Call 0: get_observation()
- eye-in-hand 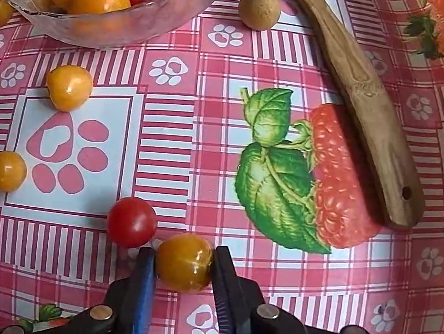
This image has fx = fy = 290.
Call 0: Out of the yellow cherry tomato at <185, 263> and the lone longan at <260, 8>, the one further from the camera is the lone longan.
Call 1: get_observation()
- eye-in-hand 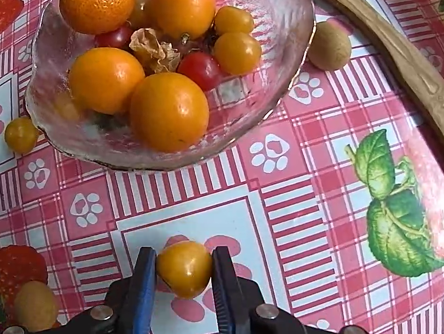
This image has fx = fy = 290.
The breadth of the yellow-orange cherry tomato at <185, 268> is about 2.3 cm.
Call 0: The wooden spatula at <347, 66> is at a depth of 13.8 cm.
